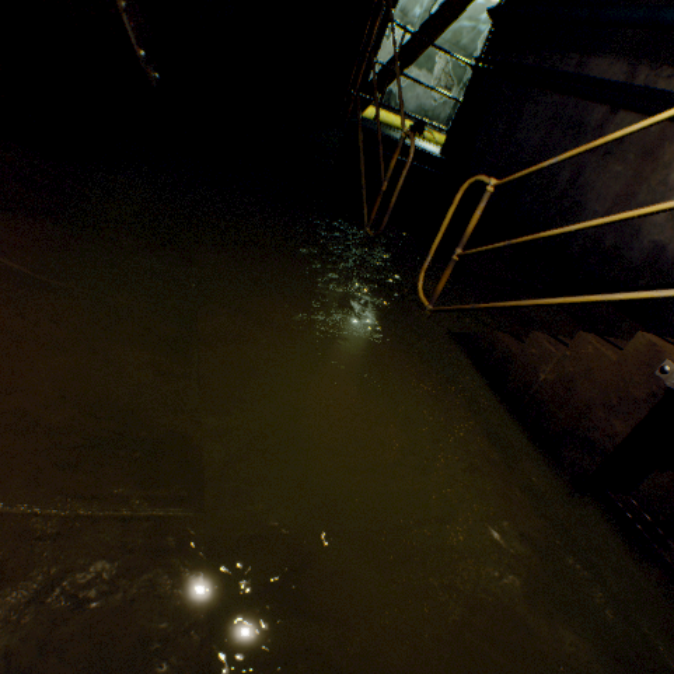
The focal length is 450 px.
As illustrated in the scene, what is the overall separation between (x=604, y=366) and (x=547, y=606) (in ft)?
3.58

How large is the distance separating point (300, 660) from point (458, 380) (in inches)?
78.1

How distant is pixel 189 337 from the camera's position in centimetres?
229

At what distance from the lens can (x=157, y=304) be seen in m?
2.41

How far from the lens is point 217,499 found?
1.68 m

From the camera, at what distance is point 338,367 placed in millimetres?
2743

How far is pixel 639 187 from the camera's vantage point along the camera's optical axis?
3.52m

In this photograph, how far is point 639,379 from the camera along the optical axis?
1.90 meters

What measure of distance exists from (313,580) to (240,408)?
888 millimetres

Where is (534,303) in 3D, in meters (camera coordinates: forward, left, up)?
(2.48, -1.11, 0.18)

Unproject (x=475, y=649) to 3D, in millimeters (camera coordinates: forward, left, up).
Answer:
(1498, -490, -1106)

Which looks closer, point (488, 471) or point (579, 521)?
point (579, 521)

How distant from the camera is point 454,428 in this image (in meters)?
2.61

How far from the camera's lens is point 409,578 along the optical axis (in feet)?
5.44

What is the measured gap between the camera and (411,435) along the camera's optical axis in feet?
7.92

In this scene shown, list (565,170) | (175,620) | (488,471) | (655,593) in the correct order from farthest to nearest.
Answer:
1. (565,170)
2. (488,471)
3. (655,593)
4. (175,620)

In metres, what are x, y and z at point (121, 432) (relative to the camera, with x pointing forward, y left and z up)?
(1.63, 0.78, -0.35)

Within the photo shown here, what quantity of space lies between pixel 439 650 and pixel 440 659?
26 millimetres

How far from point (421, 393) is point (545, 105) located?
3.56 m

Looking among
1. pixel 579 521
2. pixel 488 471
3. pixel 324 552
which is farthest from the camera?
pixel 488 471

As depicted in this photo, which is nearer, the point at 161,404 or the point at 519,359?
the point at 161,404

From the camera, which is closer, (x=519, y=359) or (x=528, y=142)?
(x=519, y=359)

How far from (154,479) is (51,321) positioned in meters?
0.91
